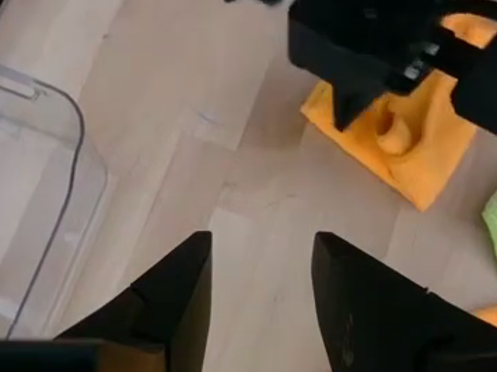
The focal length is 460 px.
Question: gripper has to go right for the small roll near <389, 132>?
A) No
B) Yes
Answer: B

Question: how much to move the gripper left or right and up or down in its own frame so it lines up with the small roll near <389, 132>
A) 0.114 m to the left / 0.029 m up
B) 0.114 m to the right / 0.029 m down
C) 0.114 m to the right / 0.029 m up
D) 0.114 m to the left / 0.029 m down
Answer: B

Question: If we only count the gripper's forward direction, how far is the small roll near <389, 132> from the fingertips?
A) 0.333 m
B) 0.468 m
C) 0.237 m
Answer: C

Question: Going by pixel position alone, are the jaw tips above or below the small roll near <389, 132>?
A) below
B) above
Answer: A

